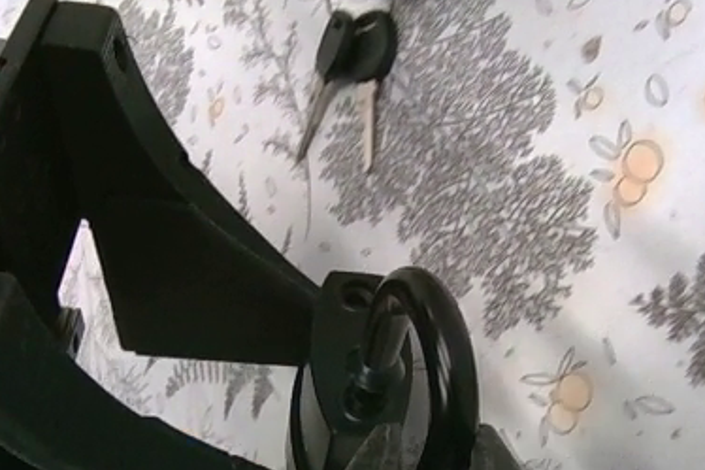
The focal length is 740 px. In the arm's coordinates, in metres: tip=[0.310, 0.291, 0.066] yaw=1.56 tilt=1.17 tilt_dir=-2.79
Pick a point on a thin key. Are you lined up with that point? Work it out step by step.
Thin key: at (374, 55)
Going straight down, the gripper lands at: (571, 448)
Error right in the image ≈ -0.065 m
Error up in the image ≈ 0.128 m
Image right, in the arm's axes = (cos(yaw), sin(yaw)) = (cos(1.56), sin(1.56)) = (0.011, 1.000)
Image up, in the arm's axes = (-sin(yaw), cos(yaw)) = (-1.000, 0.011)
Move = error right × image right + error up × image up = -0.065 × (0.011, 1.000) + 0.128 × (-1.000, 0.011) = (-0.129, -0.064) m
Target = tip + move = (0.310, 0.291) + (-0.129, -0.064) = (0.181, 0.227) m
Distance to move = √((-0.129)² + (-0.064)²) = 0.144 m
Lined up (within 0.02 m)? 0.144 ≥ 0.02, so no
